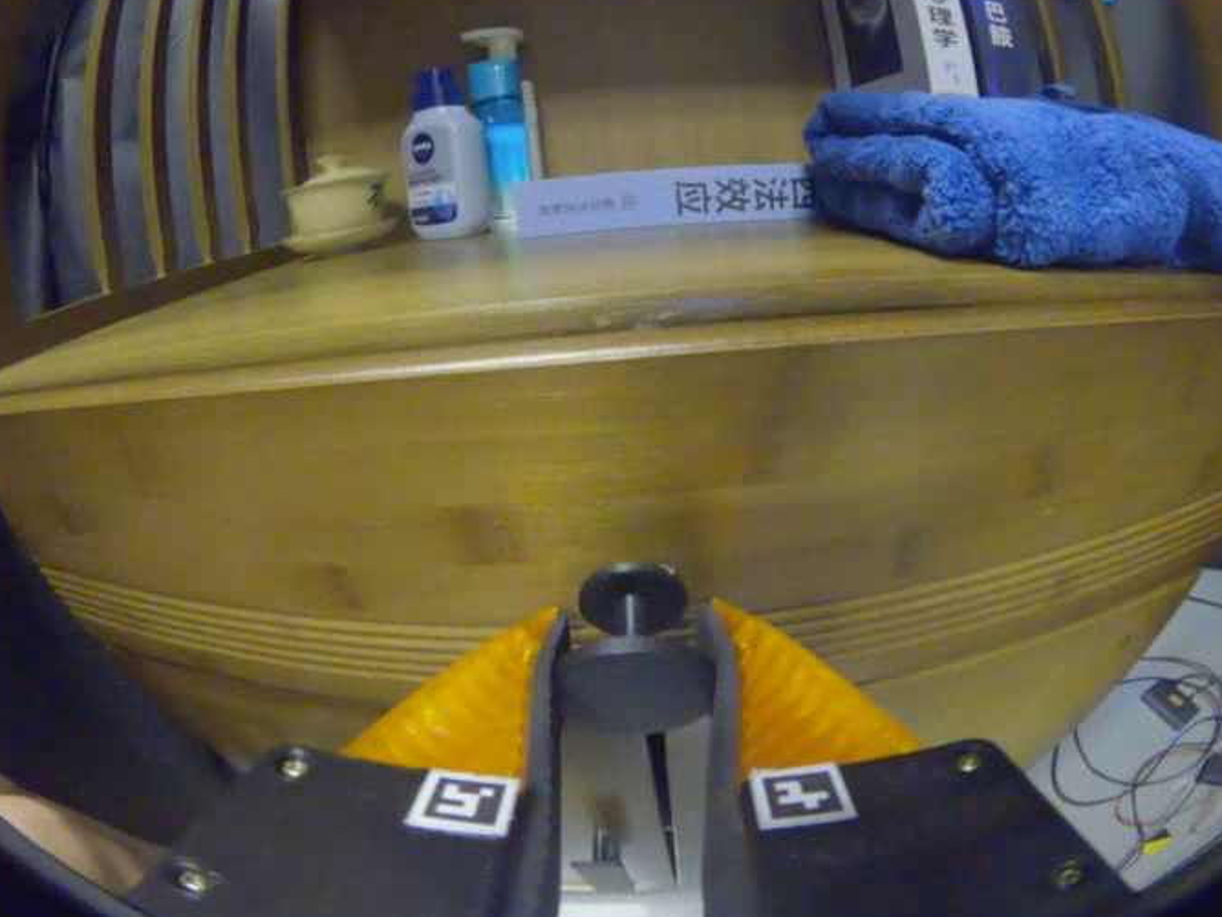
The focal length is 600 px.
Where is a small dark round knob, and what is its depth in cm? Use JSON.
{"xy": [630, 603], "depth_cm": 13.6}
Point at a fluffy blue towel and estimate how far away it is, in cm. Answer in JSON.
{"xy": [1036, 182], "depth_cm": 12.4}
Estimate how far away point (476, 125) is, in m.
0.356
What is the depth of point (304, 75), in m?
0.397
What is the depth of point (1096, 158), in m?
0.119
